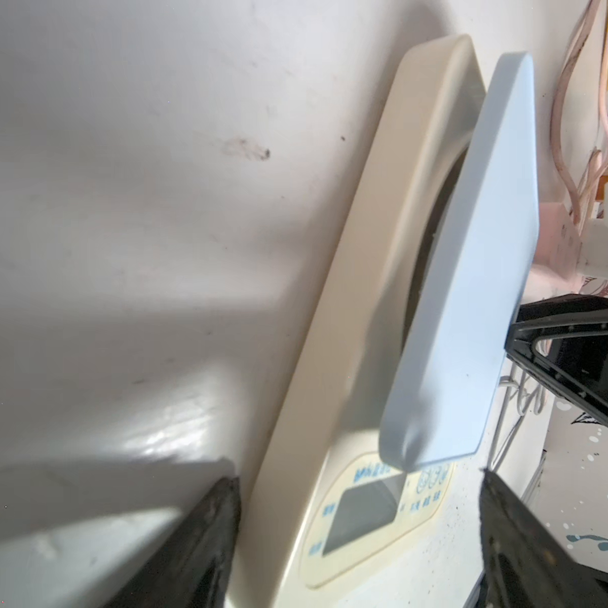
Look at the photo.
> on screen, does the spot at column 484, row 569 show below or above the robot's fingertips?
below
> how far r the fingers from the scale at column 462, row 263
6.6 cm
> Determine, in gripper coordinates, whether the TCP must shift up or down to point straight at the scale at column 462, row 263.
up
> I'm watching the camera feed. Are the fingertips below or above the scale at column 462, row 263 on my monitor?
below
